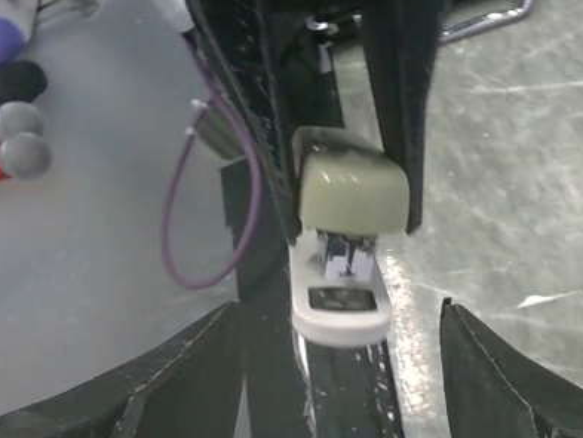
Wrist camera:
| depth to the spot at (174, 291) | 54.5 cm |
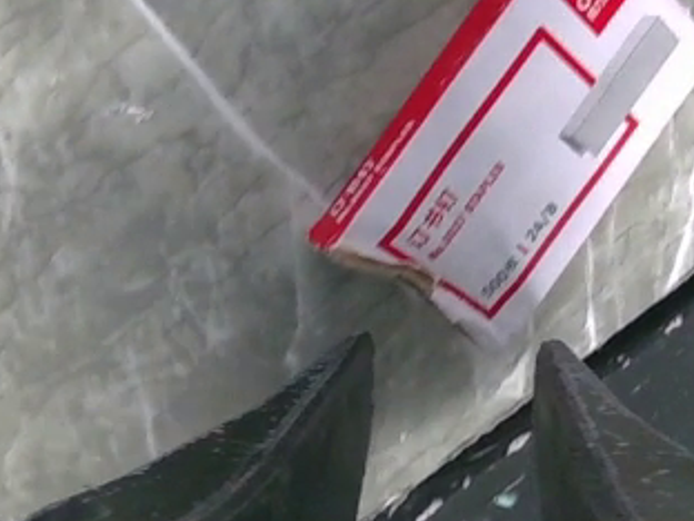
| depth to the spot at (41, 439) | 14.0 cm |
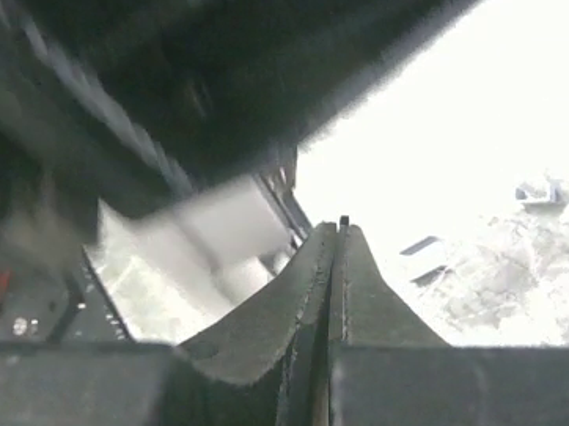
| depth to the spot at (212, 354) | 7.5 cm |
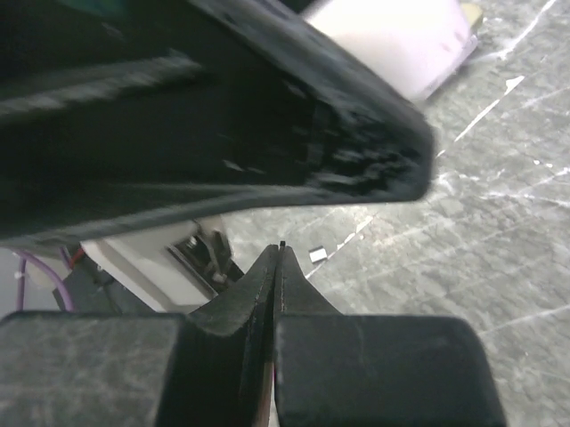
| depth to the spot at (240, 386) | 5.8 cm |
